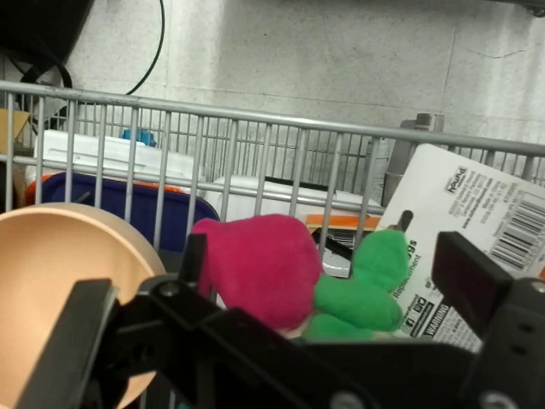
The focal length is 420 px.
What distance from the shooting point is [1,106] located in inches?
33.63

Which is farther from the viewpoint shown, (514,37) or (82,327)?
(514,37)

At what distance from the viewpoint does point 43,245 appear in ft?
0.774

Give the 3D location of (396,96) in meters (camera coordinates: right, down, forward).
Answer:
(0.264, -0.231, 0.910)

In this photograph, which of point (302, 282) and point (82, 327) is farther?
point (302, 282)

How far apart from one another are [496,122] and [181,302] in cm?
96.0

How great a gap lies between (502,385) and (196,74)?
0.938 meters

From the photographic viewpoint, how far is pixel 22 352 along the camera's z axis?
0.239m

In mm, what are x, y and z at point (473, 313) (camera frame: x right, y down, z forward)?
(65, 35, 138)

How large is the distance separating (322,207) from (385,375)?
550 mm

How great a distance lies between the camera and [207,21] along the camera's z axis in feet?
2.984

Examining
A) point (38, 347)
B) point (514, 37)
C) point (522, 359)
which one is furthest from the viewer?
point (514, 37)

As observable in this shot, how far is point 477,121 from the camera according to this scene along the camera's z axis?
908 mm

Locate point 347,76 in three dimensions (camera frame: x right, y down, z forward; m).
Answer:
(0.161, -0.276, 0.909)

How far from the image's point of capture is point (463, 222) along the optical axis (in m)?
0.216

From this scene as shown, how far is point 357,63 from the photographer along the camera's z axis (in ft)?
2.967

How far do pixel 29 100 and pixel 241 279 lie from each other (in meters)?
0.890

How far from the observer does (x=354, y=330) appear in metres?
0.208

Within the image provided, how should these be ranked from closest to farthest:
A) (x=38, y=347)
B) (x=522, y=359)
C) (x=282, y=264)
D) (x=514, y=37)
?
(x=522, y=359)
(x=282, y=264)
(x=38, y=347)
(x=514, y=37)

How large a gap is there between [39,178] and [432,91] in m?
0.839

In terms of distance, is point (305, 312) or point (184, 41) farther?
point (184, 41)

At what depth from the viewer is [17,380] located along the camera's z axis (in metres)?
0.227

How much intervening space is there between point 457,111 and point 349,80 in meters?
0.234
